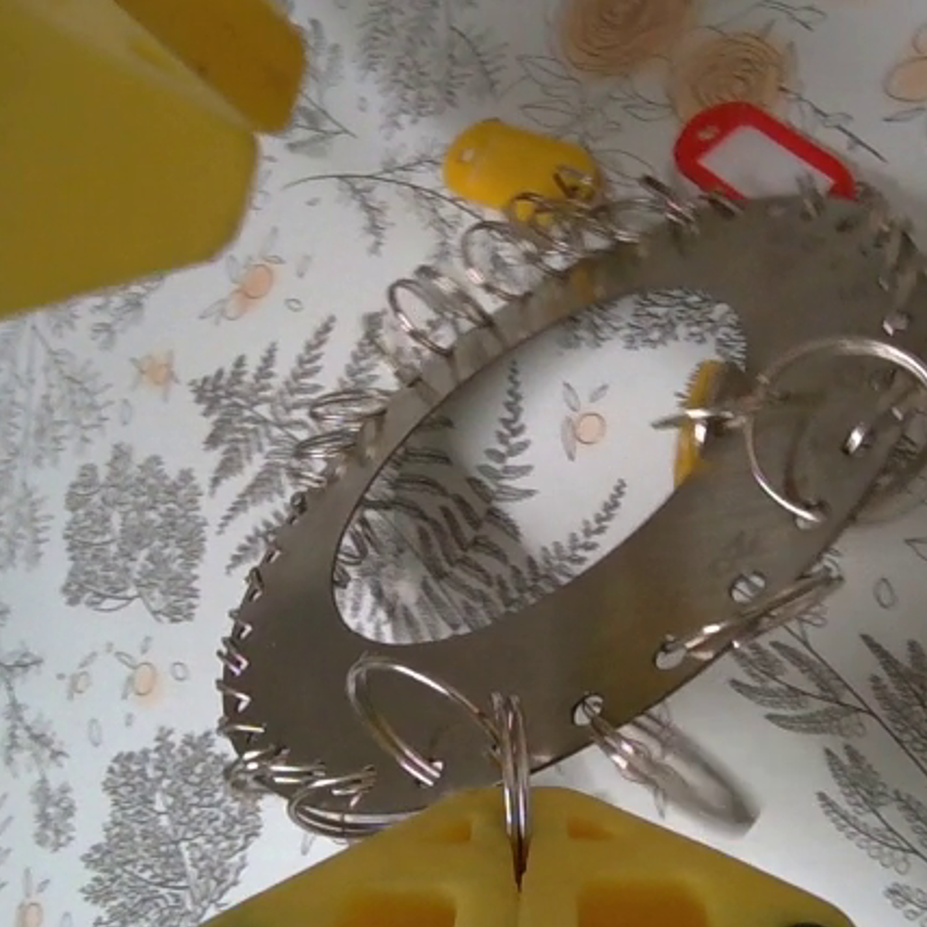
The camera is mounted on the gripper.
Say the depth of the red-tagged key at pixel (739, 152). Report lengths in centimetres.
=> Estimated at 19.5 cm.
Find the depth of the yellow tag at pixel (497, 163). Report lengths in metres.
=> Somewhere near 0.216 m.
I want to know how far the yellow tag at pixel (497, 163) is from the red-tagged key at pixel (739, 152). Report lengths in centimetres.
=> They're about 6.0 cm apart.
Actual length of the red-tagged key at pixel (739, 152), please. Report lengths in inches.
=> 1.4 in, roughly.
